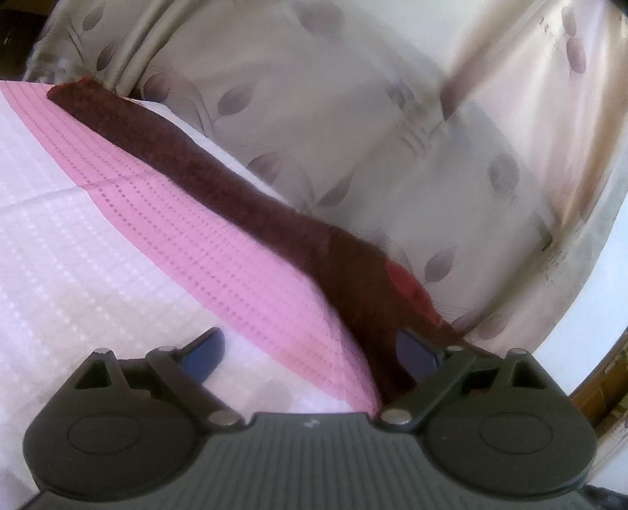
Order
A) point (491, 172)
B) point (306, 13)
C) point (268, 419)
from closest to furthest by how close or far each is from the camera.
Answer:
point (268, 419) < point (306, 13) < point (491, 172)

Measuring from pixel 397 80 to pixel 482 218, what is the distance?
0.306 meters

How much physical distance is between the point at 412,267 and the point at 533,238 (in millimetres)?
291

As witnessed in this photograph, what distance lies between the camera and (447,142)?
45.7cm

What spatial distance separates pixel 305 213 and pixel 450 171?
0.278 meters

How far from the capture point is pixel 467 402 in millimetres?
60

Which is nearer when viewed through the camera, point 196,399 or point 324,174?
point 196,399

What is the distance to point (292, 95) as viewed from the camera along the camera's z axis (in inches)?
17.95

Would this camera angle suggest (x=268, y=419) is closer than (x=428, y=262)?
Yes

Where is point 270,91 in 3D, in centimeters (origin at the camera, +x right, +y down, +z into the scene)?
(-7.7, -29.8, 45.6)

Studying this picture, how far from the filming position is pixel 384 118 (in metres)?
0.452

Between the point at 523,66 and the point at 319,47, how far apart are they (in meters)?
0.419

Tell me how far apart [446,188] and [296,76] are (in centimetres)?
33.9

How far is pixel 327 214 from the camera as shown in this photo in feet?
1.692

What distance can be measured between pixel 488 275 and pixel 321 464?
0.612 meters

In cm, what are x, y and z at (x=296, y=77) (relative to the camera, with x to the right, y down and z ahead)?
(-2.9, -32.0, 44.2)

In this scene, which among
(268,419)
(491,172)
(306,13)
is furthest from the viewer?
(491,172)

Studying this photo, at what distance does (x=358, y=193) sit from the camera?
1.642 ft

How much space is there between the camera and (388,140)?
46.4 cm

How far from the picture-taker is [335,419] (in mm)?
60

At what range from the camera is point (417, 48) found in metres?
0.400

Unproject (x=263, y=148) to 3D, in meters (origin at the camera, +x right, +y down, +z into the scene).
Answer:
(-0.089, -0.199, 0.494)
